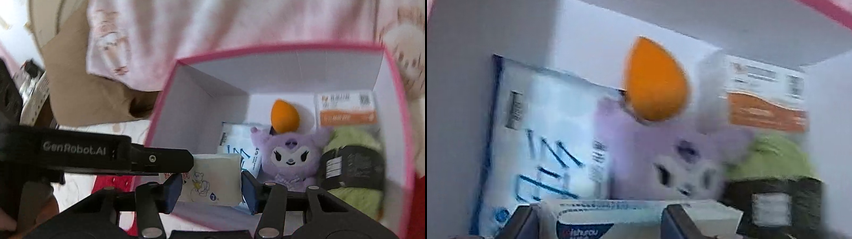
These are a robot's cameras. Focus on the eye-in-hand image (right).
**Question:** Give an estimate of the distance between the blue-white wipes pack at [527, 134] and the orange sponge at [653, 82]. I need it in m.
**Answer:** 0.084 m

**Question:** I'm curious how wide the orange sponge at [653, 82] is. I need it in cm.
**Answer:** 3.9 cm

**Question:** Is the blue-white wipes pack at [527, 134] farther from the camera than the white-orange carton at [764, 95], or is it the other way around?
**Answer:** the white-orange carton

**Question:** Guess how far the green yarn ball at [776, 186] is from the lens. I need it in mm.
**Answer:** 280 mm

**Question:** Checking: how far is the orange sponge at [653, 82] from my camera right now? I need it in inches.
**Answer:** 11.6 in

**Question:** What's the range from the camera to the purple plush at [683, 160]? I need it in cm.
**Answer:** 28.2 cm

